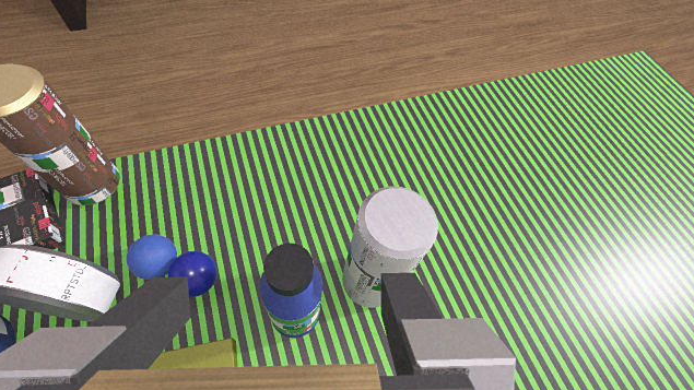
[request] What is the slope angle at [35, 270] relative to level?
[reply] 17°
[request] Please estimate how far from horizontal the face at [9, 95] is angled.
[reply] 0°
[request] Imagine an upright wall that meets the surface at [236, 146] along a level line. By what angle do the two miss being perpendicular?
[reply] 0°
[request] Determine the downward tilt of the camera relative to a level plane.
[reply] 59°
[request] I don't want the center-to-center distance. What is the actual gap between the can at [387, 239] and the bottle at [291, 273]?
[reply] 27 mm
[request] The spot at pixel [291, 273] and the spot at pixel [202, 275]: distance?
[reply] 124 mm
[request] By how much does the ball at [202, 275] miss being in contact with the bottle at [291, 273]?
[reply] 52 mm
